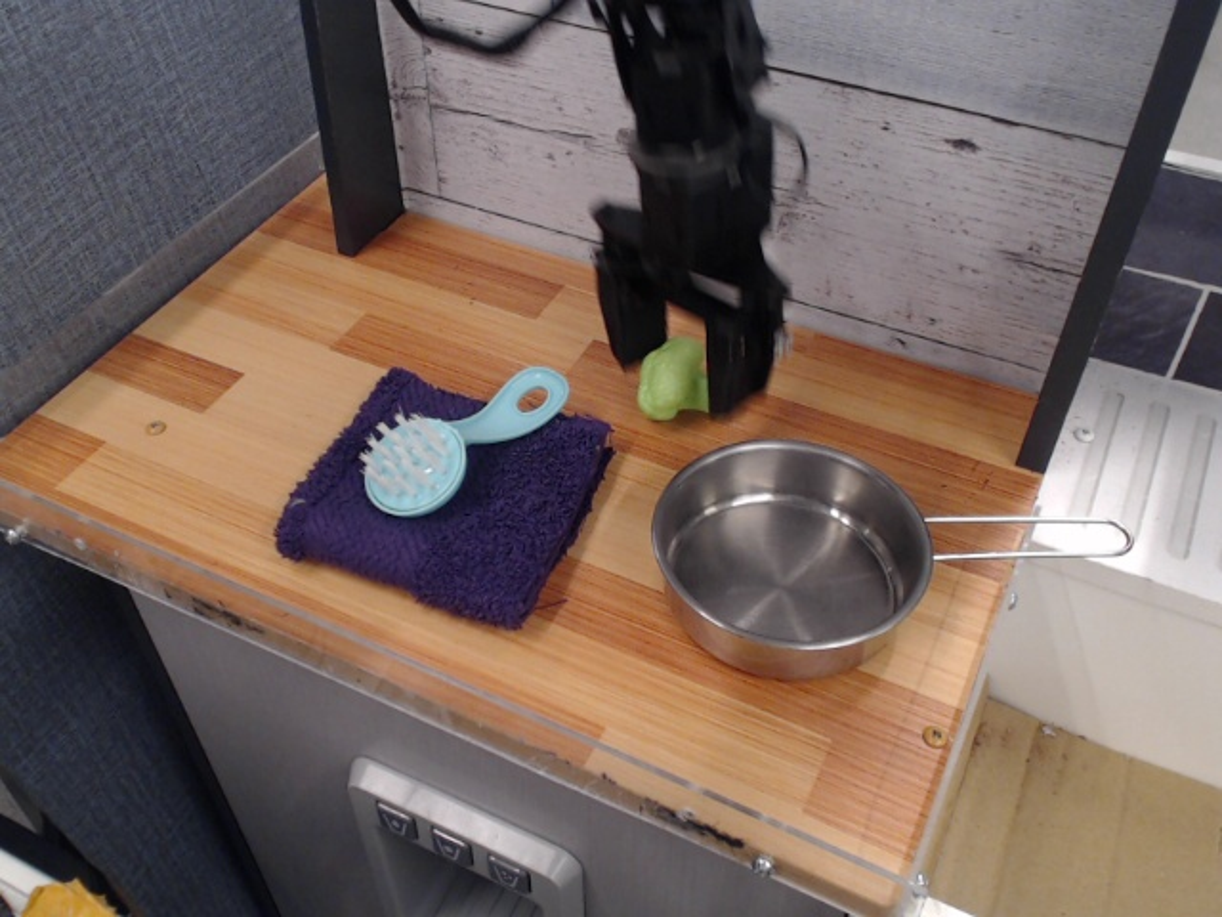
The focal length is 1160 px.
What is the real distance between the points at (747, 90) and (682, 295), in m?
0.085
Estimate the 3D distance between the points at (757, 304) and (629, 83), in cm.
9.3
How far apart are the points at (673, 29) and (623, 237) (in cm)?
9.3
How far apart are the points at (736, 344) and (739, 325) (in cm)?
0.7
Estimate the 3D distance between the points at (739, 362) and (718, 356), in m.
0.009
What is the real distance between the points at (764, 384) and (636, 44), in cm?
14.2
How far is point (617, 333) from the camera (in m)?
0.497
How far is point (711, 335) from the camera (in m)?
0.443
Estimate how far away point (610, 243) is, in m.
0.481
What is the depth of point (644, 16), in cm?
41.5
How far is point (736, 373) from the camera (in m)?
0.446
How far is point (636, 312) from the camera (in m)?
0.495
